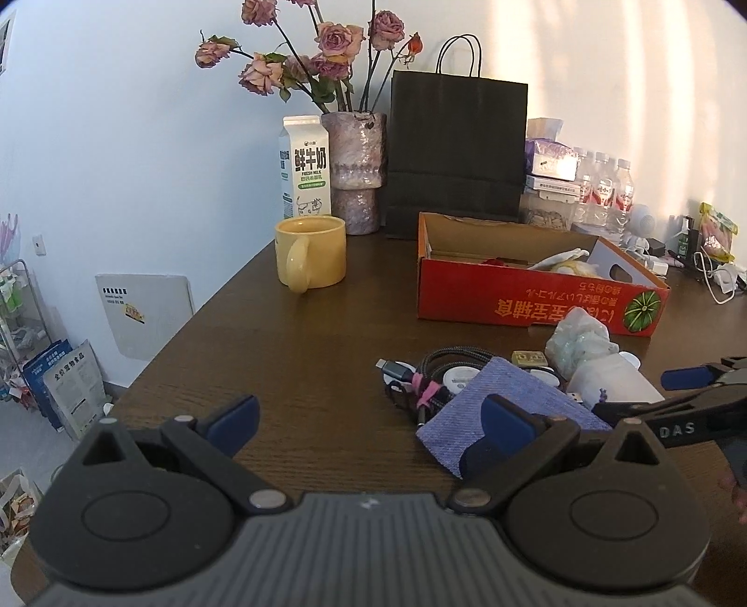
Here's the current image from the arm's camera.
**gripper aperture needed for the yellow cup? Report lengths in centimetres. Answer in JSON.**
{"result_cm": 9.1}

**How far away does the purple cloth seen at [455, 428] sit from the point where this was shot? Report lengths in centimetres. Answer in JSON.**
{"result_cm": 22.2}

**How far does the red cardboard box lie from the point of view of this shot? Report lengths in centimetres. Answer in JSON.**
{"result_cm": 35.8}

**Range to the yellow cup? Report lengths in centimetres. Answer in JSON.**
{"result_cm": 41.9}

